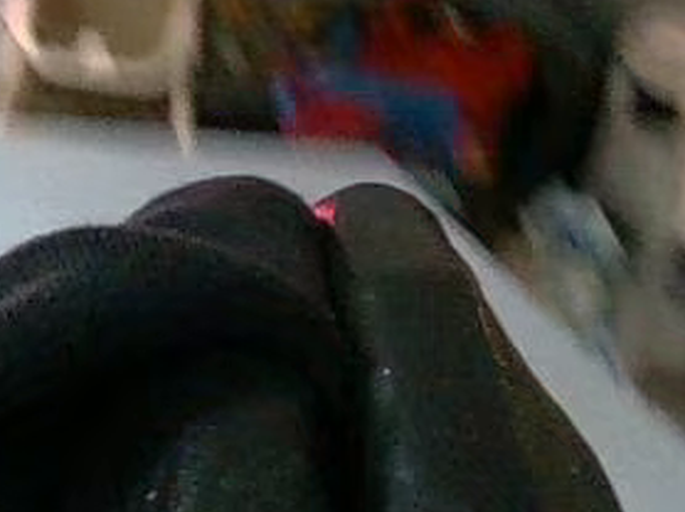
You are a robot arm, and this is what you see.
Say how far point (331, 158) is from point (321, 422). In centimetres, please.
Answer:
Approximately 82.5 centimetres.
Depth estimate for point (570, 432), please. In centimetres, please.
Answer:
Approximately 6.8 centimetres.
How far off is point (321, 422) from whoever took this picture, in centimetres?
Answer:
Approximately 6.3 centimetres.
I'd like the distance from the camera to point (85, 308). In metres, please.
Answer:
Approximately 0.059 metres.
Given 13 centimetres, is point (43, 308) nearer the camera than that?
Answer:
Yes.
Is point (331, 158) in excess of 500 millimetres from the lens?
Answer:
Yes.
